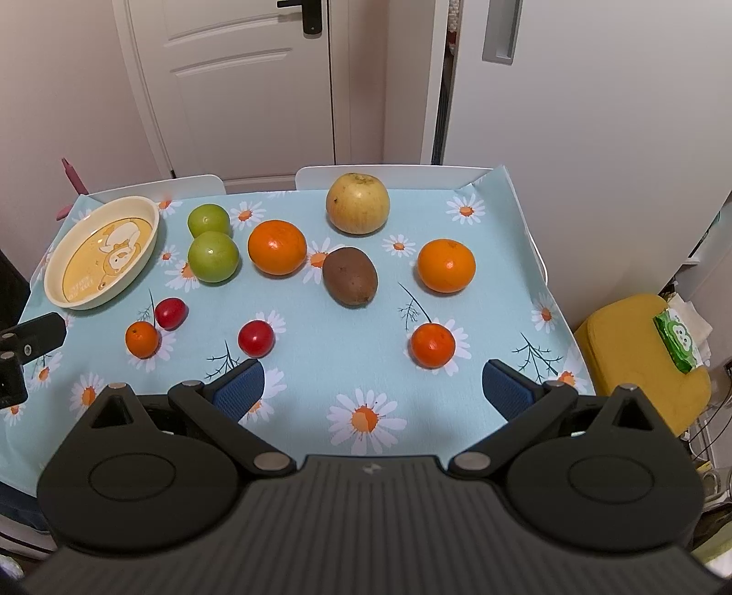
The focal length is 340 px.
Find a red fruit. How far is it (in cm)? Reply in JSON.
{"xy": [255, 335], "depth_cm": 28.3}
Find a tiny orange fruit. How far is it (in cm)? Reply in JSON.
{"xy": [446, 263], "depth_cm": 31.9}
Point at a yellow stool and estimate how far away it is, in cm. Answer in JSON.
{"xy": [621, 346], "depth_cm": 65.9}
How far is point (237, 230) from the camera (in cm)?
40.2
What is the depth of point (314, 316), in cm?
32.6
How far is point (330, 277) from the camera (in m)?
0.324
